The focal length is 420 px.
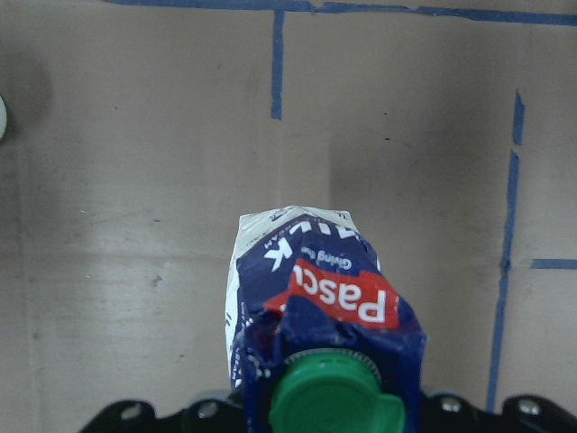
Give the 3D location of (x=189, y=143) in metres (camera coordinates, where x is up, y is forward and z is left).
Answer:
(0.072, 0.405, 0.097)

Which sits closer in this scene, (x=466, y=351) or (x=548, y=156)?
(x=548, y=156)

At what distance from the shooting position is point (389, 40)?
0.40m

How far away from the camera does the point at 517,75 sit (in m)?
0.40

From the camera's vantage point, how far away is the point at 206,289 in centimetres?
42.6

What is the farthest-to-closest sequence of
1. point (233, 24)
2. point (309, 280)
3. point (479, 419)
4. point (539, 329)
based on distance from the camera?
point (539, 329)
point (233, 24)
point (309, 280)
point (479, 419)

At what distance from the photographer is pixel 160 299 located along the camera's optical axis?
427 mm

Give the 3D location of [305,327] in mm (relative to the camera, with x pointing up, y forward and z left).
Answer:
(-30, 114, -4)

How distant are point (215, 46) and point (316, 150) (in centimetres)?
13.6

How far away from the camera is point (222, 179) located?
41.1cm

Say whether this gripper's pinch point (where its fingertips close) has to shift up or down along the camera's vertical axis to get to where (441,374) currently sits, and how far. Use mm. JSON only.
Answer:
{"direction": "down", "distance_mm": 110}

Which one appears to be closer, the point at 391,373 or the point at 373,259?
the point at 391,373

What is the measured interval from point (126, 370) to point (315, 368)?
0.39m

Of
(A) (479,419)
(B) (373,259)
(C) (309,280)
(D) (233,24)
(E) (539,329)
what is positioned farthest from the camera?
(E) (539,329)

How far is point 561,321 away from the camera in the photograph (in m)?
0.44

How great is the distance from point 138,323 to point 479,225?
0.36 metres

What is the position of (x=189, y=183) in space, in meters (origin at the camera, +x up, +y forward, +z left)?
(0.034, 0.411, 0.098)

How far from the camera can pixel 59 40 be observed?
390 millimetres

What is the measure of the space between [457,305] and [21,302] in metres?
0.45

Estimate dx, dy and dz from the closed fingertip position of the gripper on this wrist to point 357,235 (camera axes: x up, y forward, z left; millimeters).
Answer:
(51, 9, -15)

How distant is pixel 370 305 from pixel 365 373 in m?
0.02

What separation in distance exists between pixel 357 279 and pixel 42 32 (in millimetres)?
407

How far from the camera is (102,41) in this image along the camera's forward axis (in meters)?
0.39

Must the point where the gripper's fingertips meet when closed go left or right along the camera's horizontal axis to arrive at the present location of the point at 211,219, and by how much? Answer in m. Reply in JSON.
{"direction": "left", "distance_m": 0.090}

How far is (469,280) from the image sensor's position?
431 millimetres

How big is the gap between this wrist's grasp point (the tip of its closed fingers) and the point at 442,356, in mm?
332

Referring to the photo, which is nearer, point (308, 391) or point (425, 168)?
point (308, 391)
